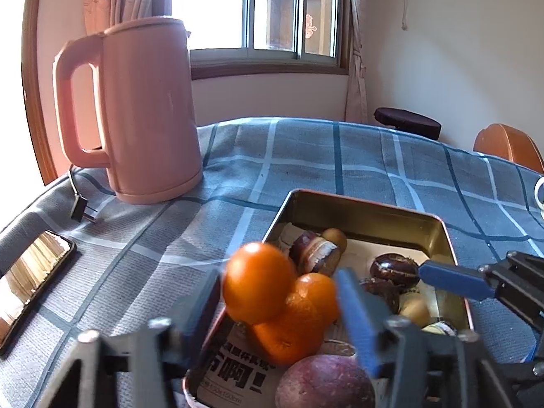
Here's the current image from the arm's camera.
the orange seen at 259,277 est. width: 3 centimetres
sensor-to-matt pink plastic kettle seen at 148,153 distance: 27 centimetres
more remote of the dark wrinkled fruit seen at 383,288 and the tray seen at 231,378: the dark wrinkled fruit
